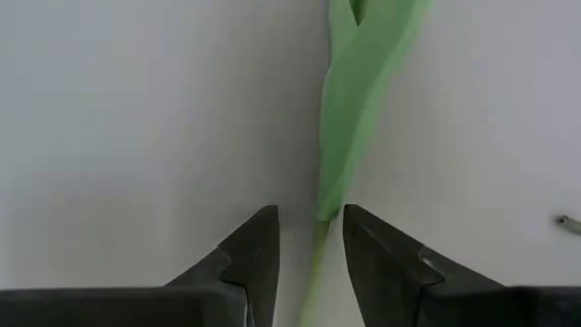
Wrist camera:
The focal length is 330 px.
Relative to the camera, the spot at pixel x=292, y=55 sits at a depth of 0.107 m.
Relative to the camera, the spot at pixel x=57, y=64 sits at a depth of 0.095 m.
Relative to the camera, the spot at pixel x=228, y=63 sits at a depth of 0.104 m.
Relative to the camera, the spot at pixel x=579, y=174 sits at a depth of 0.136 m.
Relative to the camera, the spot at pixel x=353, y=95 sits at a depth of 0.099 m.
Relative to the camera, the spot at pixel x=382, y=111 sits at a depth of 0.116 m.
